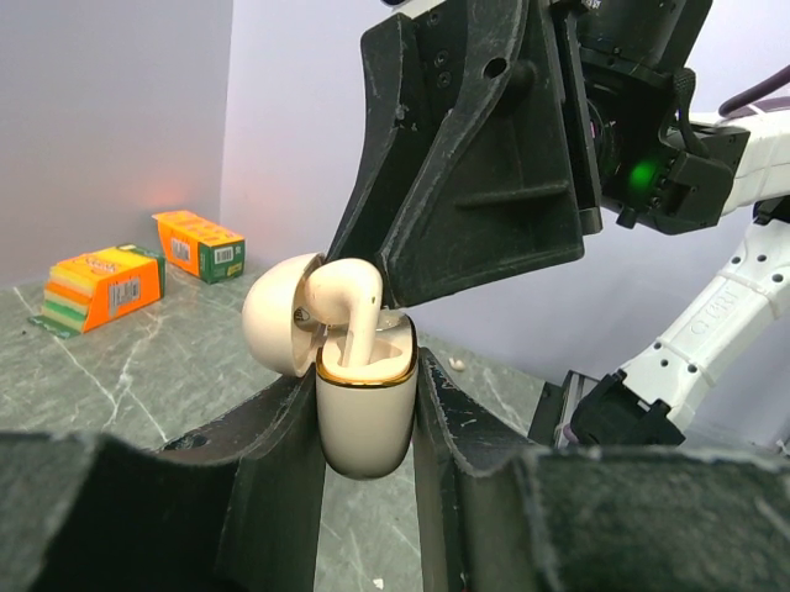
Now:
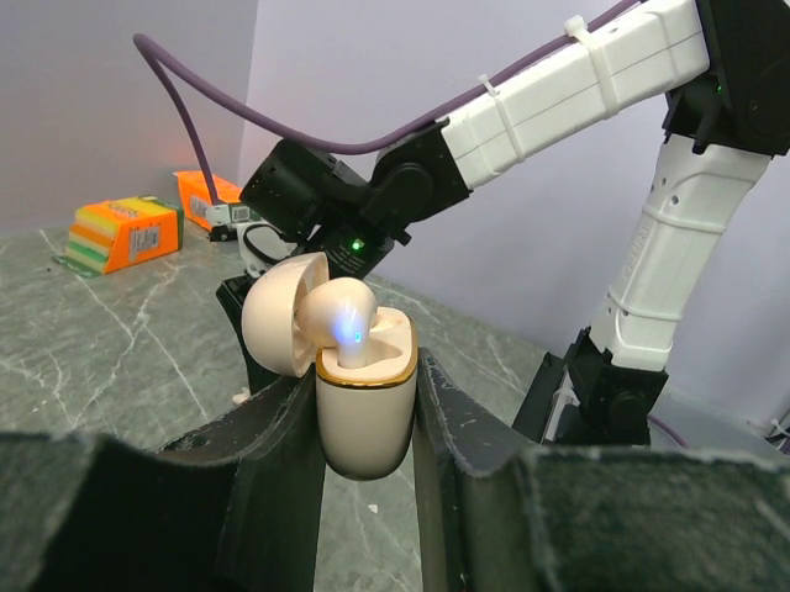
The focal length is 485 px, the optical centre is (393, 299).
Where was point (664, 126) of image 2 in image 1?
moved
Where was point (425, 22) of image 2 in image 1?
hidden
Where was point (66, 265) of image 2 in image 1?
[42, 326]
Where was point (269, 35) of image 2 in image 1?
[244, 70]
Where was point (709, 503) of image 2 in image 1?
on the gripper
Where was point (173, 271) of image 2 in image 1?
[156, 324]
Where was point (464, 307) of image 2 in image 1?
[458, 338]
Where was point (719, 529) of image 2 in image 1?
on the gripper
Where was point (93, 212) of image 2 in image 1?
[68, 268]
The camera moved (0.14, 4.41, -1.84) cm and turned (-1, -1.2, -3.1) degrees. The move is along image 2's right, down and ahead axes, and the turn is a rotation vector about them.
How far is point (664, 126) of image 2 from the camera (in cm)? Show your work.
Same point in image 1: it moved, so can't triangulate
Estimated depth ~ 38.8 cm
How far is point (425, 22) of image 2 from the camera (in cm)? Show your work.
Same point in image 1: hidden, so can't triangulate
Estimated depth ~ 72.5 cm
